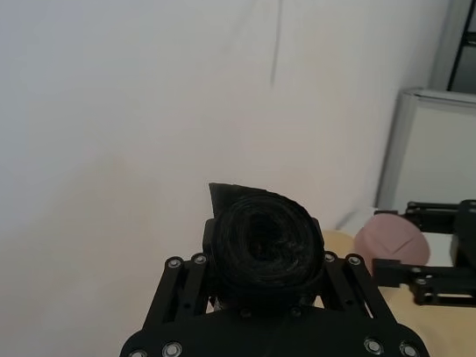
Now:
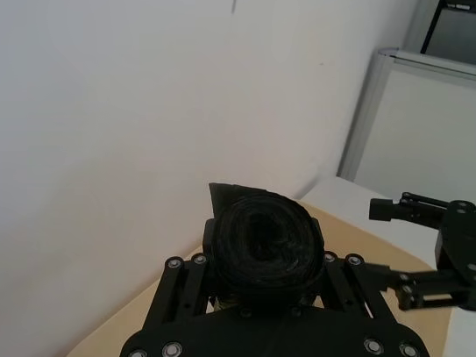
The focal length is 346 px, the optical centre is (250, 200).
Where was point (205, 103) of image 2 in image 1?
[253, 157]
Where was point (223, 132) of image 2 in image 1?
[267, 178]
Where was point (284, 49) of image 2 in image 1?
[314, 106]
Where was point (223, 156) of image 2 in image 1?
hidden
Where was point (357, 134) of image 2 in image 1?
[390, 167]
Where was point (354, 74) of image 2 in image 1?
[381, 114]
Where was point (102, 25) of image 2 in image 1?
[184, 115]
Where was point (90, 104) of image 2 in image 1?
[175, 168]
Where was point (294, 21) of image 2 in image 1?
[321, 84]
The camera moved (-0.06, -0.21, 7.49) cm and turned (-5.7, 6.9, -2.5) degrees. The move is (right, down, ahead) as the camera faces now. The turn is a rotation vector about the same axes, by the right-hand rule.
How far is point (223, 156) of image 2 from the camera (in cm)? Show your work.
Match in image 1: hidden, so can't triangulate
Estimated depth ~ 35.9 cm
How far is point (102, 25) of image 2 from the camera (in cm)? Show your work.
Match in image 1: (184, 115)
Lens distortion: small
Corrected for the turn = (184, 115) rotated by (5.7, -6.9, 2.5) degrees = (142, 70)
Shift in y = 70 - 25 = 45 px
Pixels from centre = 70 - 200 = -130 px
Depth = (focal length * move down - pixels from centre * move ahead) / shift = (346 * (-0.21) - (-130) * 7.49) / 45 = (-72.66 - (-973.7)) / 45 = 901.04 / 45 = 20.0 cm
